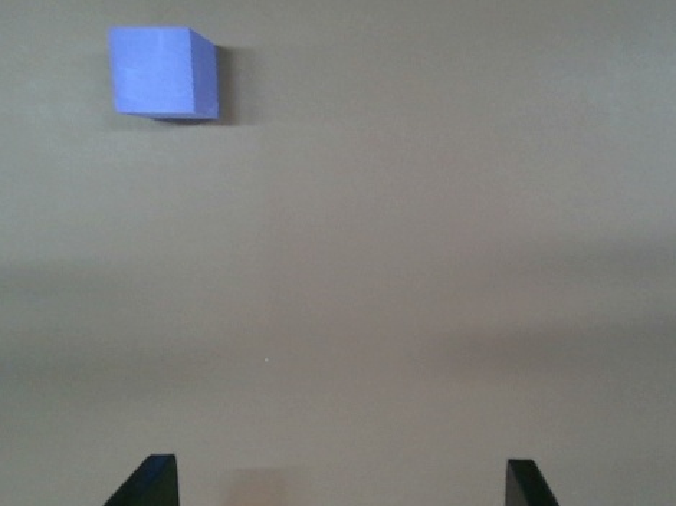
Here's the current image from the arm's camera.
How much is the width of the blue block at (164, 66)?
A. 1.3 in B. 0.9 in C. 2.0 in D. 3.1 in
D
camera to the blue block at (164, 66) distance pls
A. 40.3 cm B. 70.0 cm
A
